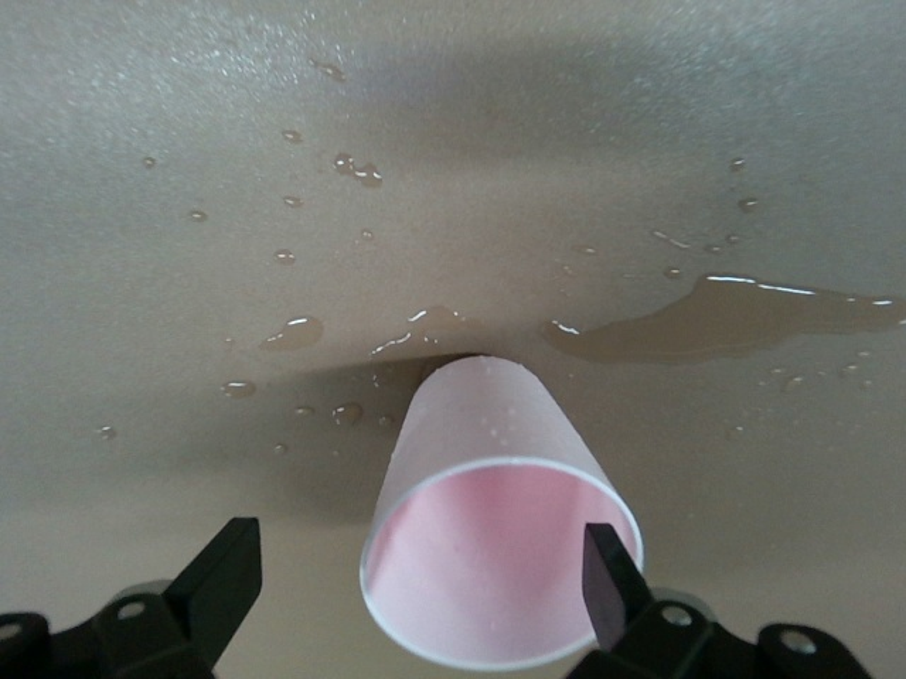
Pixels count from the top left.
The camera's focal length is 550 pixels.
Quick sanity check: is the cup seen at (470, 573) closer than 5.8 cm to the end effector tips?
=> yes
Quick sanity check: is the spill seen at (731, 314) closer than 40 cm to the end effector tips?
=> yes
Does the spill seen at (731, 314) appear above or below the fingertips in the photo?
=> above
